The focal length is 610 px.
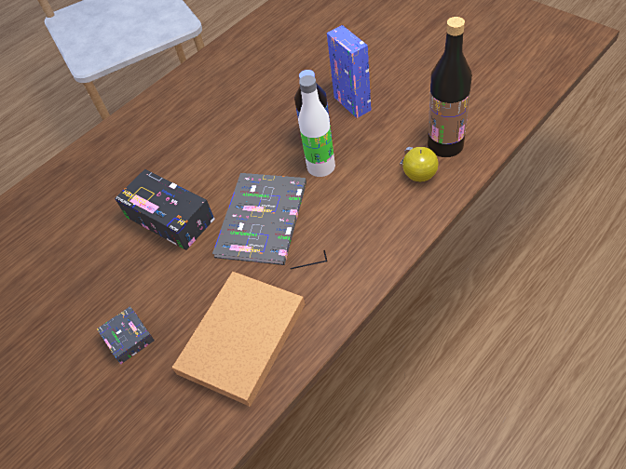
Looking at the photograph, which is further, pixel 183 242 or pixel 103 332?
pixel 183 242

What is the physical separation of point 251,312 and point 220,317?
0.185ft

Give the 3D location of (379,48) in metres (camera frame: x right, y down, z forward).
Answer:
(0.164, -0.458, 1.494)

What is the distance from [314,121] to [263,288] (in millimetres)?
331

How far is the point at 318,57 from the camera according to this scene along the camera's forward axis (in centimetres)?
150.2

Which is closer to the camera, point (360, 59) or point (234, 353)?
point (234, 353)

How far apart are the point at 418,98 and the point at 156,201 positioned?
62.6 cm

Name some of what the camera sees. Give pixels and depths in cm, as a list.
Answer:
- book (261,219): 120.6 cm
- box (165,208): 118.5 cm

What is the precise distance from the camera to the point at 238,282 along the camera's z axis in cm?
110.7

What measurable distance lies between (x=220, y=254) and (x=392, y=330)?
77.1 cm

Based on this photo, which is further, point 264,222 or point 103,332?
point 264,222

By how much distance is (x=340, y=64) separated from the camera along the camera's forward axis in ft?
4.226

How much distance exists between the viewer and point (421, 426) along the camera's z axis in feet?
5.249

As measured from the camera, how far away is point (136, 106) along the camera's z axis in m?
1.471

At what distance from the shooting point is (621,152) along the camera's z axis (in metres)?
2.059

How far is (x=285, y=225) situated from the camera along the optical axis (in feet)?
3.901

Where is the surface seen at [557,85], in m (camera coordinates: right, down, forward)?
(0.549, -0.335, 1.349)

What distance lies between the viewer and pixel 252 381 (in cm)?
99.1
